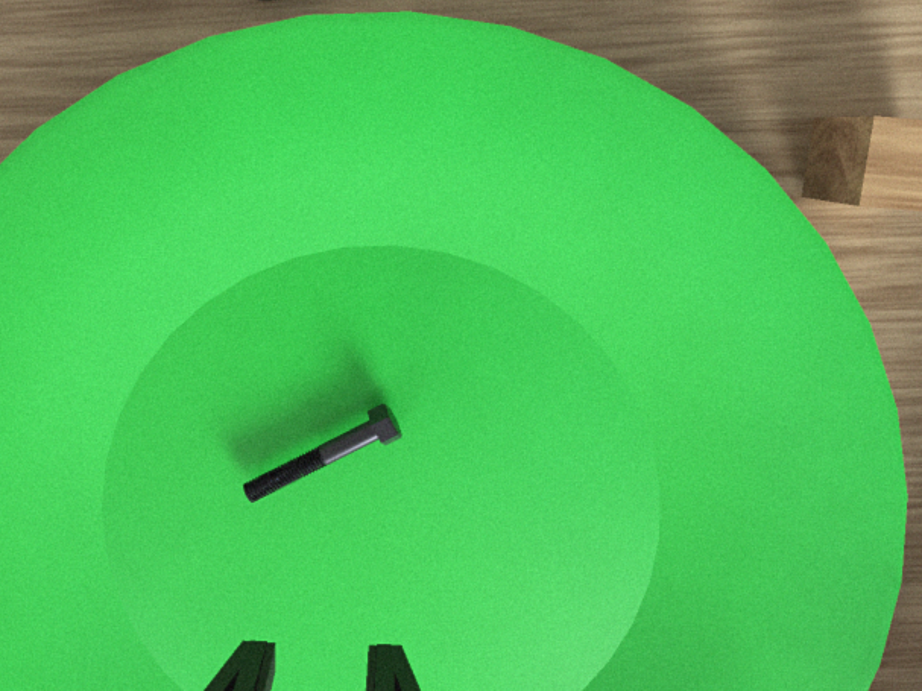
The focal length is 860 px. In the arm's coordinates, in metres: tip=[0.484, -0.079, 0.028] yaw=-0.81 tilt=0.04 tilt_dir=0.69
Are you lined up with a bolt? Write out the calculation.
Bolt: pixel (327, 453)
Going straight down, the gripper lands at: (345, 500)
Error right in the image ≈ -0.004 m
Error up in the image ≈ 0.016 m
Image right, in the arm's axes = (cos(yaw), sin(yaw)) = (cos(-0.81), sin(-0.81)) = (0.689, -0.724)
Image up, in the arm's axes = (-sin(yaw), cos(yaw)) = (0.724, 0.689)
Move = error right × image right + error up × image up = -0.004 × (0.689, -0.724) + 0.016 × (0.724, 0.689) = (0.009, 0.014) m
Target = tip + move = (0.484, -0.079) + (0.009, 0.014) = (0.493, -0.065) m
Length of the move = √(0.009² + 0.014²) = 0.017 m
Lined up (within 0.02 m)? 0.017 < 0.02, so yes
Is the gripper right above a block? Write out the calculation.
Block: pixel (875, 163)
Going straight down, the gripper lands at: (345, 500)
Error right in the image ≈ 0.122 m
Error up in the image ≈ 0.096 m
Image right, in the arm's axes = (cos(yaw), sin(yaw)) = (cos(-0.81), sin(-0.81)) = (0.689, -0.724)
Image up, in the arm's axes = (-sin(yaw), cos(yaw)) = (0.724, 0.689)
Move = error right × image right + error up × image up = 0.122 × (0.689, -0.724) + 0.096 × (0.724, 0.689) = (0.154, -0.022) m
Target = tip + move = (0.484, -0.079) + (0.154, -0.022) = (0.638, -0.101) m
Length of the move = √(0.154² + (-0.022)²) = 0.156 m
Lined up (within 0.02 m)? 0.156 ≥ 0.02, so no
